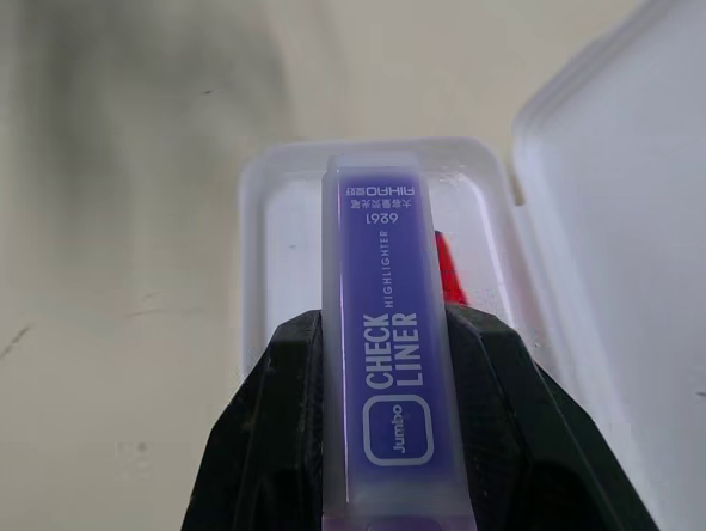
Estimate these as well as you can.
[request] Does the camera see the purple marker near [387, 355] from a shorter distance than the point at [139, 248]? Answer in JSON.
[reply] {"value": true}
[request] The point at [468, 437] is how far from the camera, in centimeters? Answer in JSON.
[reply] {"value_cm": 7.6}
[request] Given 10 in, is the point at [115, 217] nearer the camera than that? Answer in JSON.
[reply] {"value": true}
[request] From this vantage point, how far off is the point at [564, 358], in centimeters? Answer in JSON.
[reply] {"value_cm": 14.9}
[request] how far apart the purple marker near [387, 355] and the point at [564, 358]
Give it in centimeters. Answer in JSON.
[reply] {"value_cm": 8.9}
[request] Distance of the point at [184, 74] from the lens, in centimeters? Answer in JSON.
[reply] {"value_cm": 19.8}
